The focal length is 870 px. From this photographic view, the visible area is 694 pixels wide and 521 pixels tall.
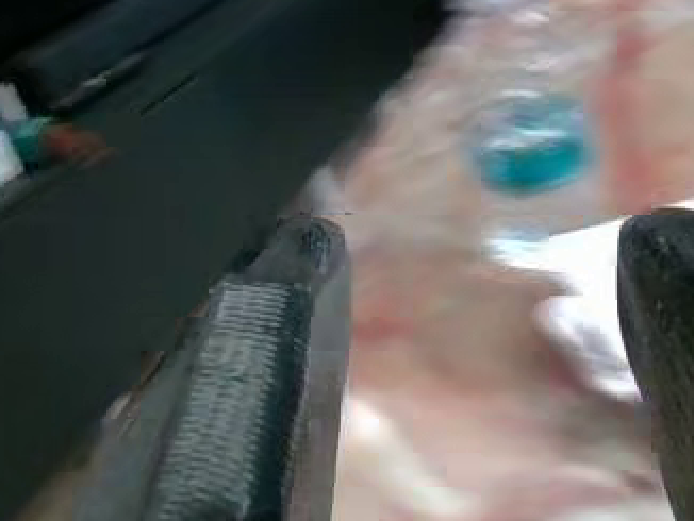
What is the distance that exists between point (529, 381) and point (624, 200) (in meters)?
0.127

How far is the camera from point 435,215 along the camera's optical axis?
1.455 ft

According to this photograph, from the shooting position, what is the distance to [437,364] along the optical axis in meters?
0.346

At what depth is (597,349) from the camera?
28.7cm

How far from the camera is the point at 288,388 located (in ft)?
0.210

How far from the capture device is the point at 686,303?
76mm

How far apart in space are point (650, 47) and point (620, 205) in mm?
190

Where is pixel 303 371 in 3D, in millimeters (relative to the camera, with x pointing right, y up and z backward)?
(-3, -8, -66)

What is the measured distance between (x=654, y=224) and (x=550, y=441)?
220mm

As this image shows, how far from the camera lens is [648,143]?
17.34 inches

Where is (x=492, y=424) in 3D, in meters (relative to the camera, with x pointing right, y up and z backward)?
(0.052, -0.058, -0.311)

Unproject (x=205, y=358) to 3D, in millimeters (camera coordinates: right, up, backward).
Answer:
(-10, -7, -66)

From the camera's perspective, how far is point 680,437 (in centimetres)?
8.2

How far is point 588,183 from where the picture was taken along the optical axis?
1.165ft

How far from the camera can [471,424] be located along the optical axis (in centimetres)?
31.5
